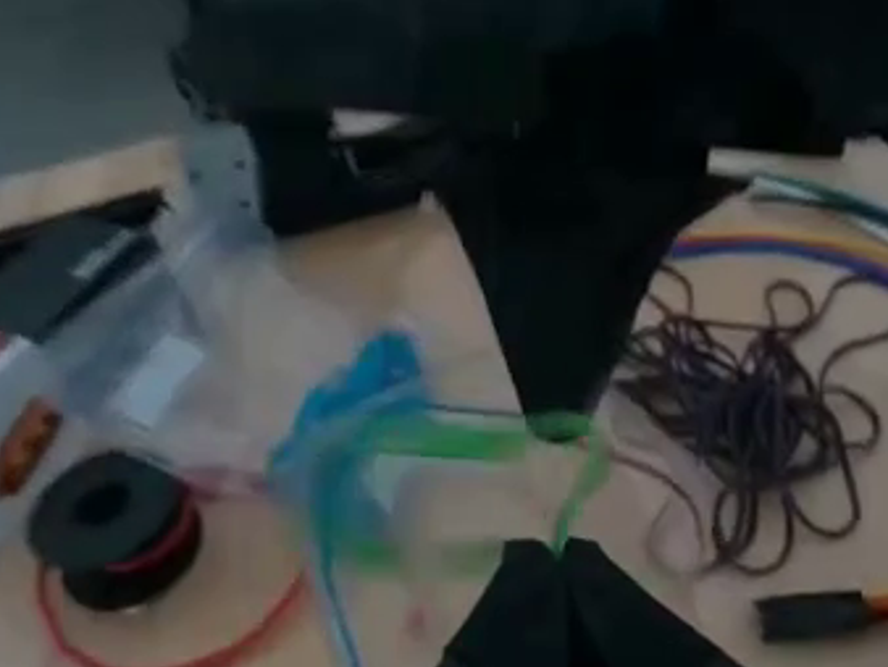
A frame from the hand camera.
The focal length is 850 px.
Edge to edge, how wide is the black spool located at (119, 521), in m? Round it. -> That'd be about 0.07 metres.
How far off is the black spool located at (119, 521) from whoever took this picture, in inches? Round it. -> Its depth is about 14 inches.
